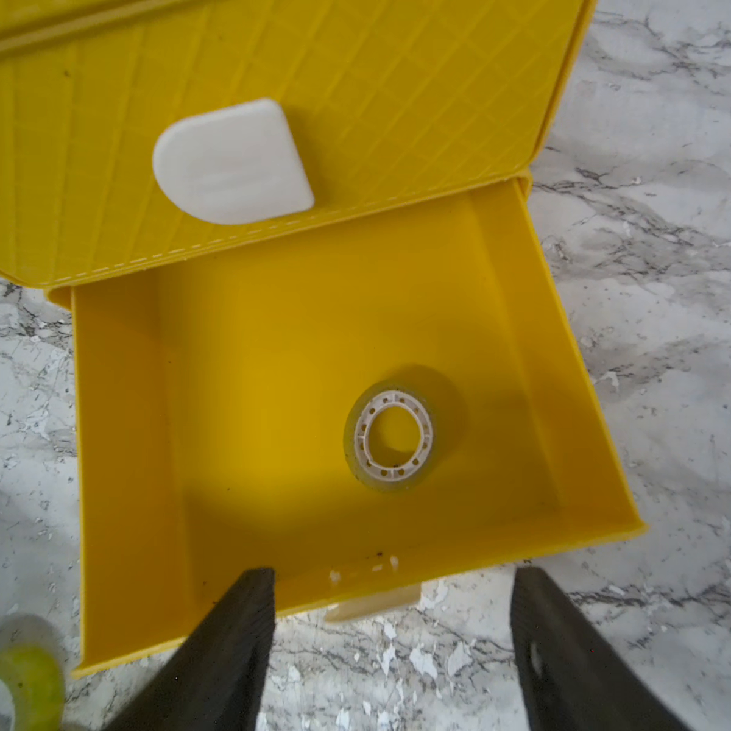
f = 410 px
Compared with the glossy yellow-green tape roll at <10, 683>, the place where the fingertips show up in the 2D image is higher.
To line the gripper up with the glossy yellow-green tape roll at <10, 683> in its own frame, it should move 6 inches left and 4 inches down.
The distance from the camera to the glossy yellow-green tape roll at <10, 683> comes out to 7 inches.
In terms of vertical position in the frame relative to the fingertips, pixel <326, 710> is further down.
